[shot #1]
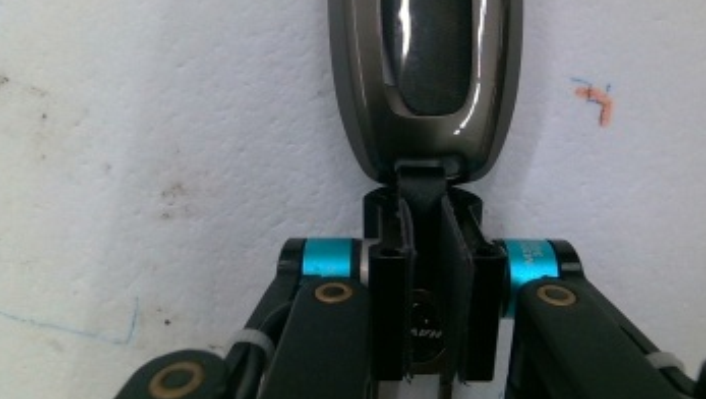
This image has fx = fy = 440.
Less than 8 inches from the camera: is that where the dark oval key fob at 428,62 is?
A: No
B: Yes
B
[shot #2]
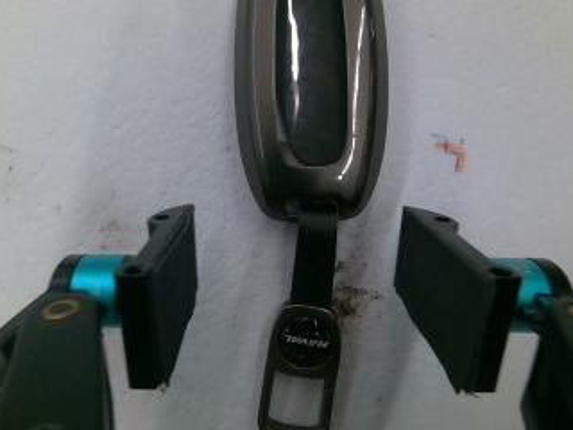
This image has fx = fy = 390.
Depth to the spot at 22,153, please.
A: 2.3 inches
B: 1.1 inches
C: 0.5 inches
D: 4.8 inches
D
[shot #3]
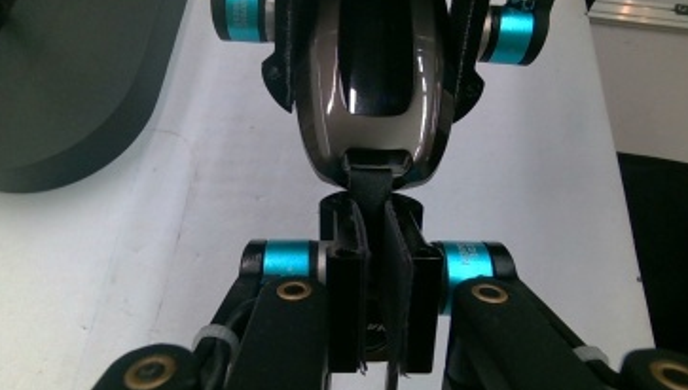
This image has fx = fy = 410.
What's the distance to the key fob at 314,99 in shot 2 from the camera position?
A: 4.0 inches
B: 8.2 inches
A
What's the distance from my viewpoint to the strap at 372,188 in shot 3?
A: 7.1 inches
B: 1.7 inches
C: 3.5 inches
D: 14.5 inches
C
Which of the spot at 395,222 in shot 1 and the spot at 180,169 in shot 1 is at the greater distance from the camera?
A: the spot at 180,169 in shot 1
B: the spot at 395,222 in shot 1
A
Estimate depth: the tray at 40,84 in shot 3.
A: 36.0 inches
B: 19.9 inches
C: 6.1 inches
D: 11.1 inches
D
